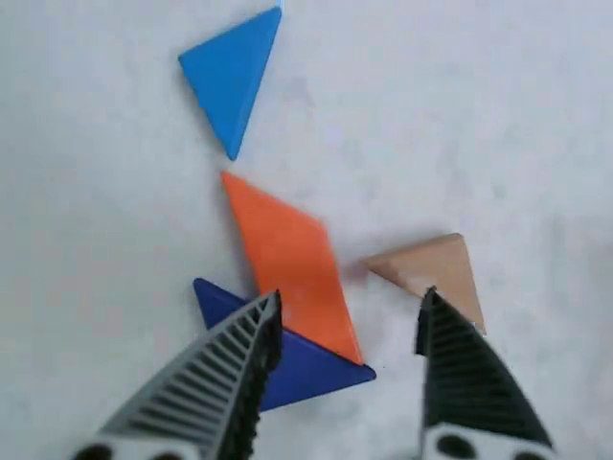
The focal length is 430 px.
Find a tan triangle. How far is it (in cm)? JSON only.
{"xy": [436, 268], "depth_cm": 13.8}
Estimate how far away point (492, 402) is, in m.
0.085
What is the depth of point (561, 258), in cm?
14.5
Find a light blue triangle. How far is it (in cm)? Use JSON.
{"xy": [235, 72], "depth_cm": 12.7}
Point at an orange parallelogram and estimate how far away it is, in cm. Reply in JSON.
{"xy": [287, 259], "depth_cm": 13.8}
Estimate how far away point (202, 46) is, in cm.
12.6
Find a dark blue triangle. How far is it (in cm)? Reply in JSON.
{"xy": [306, 369], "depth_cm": 14.2}
